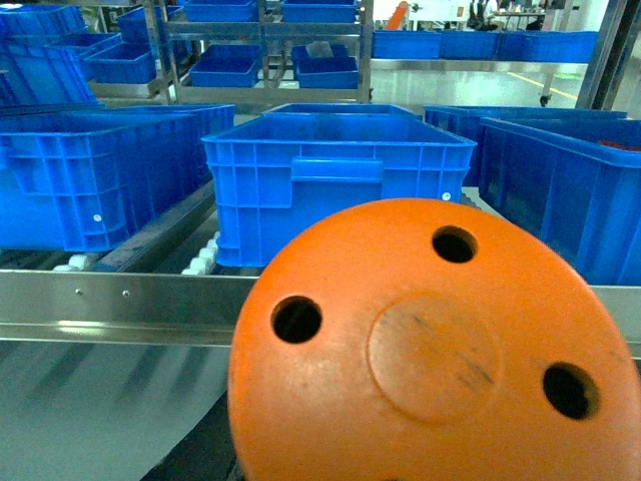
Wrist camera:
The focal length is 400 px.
Query: Can you tell me whether the orange cap at (431,351) or the spot at (355,137) is closer to the camera?
Result: the orange cap at (431,351)
Query: Can you tell me whether the spot at (155,130) or the spot at (544,409) is closer to the camera?
Result: the spot at (544,409)
Query: Can you tell me whether the spot at (386,341) or the spot at (494,165) is closer to the camera?
Result: the spot at (386,341)
